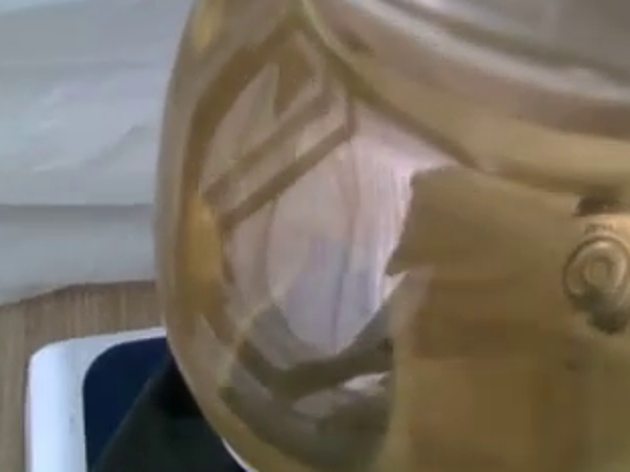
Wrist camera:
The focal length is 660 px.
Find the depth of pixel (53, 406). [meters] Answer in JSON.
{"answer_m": 0.194}
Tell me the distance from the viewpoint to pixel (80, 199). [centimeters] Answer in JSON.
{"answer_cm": 20.3}
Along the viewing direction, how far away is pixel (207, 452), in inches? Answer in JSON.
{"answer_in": 3.2}
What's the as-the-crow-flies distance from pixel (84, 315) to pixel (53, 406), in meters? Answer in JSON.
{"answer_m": 0.046}
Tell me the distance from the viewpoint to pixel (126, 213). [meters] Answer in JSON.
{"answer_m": 0.213}
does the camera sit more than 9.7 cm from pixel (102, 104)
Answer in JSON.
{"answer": true}
